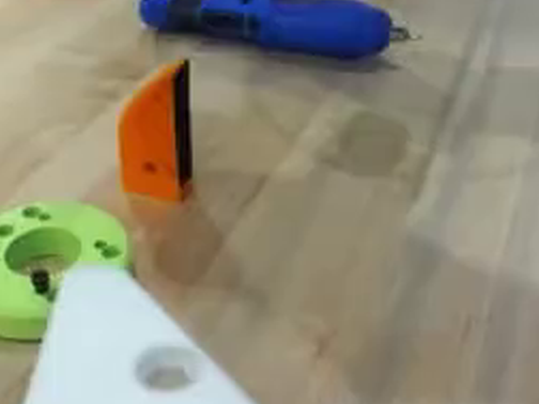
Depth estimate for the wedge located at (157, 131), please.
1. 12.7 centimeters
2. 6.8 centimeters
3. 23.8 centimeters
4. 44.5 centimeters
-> 4
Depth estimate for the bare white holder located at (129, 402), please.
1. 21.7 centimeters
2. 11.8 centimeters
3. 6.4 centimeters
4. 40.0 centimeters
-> 2
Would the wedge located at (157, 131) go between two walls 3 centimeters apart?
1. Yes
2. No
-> 2
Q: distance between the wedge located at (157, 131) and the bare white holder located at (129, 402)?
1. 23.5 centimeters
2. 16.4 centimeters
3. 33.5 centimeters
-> 3
